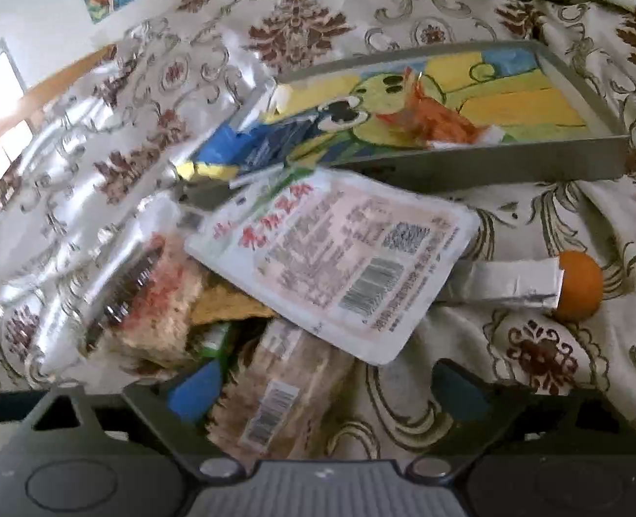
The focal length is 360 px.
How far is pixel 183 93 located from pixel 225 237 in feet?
1.22

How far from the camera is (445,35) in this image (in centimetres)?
41.2

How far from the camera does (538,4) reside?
416 millimetres

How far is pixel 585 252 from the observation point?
0.15 m

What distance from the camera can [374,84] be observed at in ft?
1.30

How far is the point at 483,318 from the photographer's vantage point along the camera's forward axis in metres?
0.16

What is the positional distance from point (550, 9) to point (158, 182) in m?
0.63

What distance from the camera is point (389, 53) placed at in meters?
0.40

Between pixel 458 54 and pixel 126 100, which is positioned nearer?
pixel 458 54

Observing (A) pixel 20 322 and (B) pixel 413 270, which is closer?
(B) pixel 413 270

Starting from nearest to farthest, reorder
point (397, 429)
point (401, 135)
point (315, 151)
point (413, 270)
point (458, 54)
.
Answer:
1. point (397, 429)
2. point (413, 270)
3. point (401, 135)
4. point (315, 151)
5. point (458, 54)

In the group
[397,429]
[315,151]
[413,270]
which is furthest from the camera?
[315,151]

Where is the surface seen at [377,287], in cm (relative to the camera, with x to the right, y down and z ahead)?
(2.7, 1.3, 16.4)

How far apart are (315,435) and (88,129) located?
0.55m

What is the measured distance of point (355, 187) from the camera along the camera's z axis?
21.1 cm

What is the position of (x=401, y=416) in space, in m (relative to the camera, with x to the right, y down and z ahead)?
(0.036, 0.069, 0.146)

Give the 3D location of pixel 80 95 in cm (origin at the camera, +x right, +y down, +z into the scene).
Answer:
(-47.3, -33.1, 55.8)

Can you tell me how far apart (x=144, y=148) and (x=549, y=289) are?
1.616ft

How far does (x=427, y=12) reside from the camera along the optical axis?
424mm

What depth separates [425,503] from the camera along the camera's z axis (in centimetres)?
4.5

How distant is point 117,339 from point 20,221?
0.26 meters

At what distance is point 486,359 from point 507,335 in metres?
0.02

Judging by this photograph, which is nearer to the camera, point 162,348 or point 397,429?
point 397,429
